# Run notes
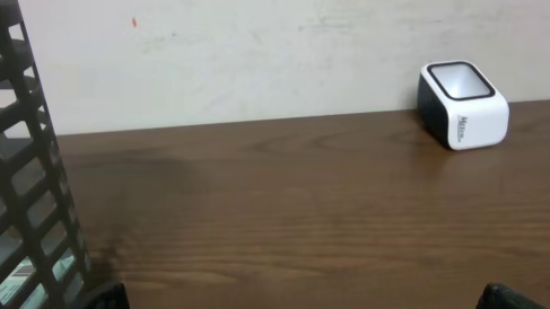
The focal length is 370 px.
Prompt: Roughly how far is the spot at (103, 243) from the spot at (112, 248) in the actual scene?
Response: 0.7 in

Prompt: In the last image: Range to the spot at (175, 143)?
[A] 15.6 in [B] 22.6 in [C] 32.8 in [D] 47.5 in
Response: B

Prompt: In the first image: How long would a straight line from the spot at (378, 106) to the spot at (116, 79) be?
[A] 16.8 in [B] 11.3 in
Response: A

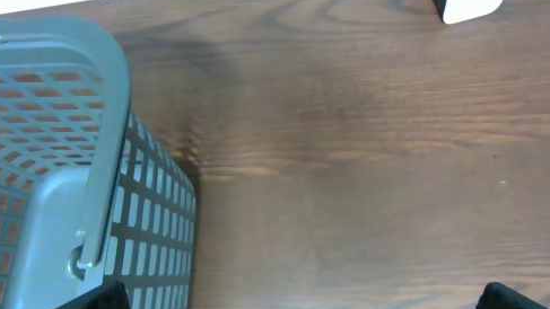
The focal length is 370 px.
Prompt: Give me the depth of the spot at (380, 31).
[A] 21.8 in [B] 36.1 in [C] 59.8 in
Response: A

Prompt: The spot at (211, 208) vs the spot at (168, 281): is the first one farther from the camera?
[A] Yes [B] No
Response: A

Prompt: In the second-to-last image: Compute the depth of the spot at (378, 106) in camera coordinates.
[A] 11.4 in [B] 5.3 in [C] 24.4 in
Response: C

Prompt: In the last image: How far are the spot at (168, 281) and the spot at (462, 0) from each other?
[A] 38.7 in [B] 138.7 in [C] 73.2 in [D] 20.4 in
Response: D

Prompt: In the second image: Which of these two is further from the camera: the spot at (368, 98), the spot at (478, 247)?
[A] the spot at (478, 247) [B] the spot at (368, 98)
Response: B

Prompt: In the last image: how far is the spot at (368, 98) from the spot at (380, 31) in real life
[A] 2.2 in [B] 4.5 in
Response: B

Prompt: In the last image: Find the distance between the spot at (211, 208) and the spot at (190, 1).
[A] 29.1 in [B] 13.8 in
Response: B

